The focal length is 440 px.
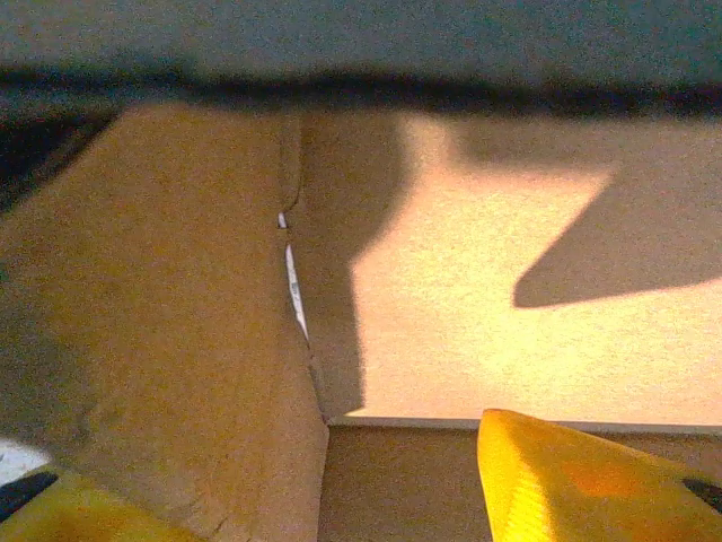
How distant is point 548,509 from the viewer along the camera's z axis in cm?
6.0

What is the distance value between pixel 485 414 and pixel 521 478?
1.9 cm

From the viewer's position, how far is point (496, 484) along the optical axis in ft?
0.267

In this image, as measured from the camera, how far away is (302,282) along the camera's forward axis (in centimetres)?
12.4

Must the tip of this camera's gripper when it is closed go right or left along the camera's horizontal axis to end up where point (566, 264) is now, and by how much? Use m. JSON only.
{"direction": "right", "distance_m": 0.056}

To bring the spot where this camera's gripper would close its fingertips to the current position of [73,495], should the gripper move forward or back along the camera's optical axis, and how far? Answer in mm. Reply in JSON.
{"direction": "back", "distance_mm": 34}

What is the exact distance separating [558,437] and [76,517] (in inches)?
2.92

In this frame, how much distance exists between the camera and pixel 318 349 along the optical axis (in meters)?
0.141

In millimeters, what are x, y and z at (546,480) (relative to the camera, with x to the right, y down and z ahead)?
(27, 30, 63)

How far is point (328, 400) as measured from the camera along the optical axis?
0.156 meters

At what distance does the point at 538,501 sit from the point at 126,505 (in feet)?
0.188

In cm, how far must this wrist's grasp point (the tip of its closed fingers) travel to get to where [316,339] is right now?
4.9

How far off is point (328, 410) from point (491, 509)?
0.082 metres

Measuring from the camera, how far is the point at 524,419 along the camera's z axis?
0.272 feet

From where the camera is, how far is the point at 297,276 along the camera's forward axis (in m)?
0.123

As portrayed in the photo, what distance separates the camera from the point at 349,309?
0.428 ft

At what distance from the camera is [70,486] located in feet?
0.198

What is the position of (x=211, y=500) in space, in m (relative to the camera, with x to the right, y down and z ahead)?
(-0.024, 0.036, 0.069)

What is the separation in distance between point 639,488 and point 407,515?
0.336 feet

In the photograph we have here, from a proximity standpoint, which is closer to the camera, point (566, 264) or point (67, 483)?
point (67, 483)

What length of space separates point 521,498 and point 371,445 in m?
0.097

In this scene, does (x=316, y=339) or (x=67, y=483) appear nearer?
(x=67, y=483)

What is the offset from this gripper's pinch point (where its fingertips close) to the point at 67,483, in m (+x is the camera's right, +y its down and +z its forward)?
(-0.043, -0.004, -0.032)

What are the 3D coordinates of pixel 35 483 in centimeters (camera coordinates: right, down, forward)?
(-4.6, 3.0, 6.1)
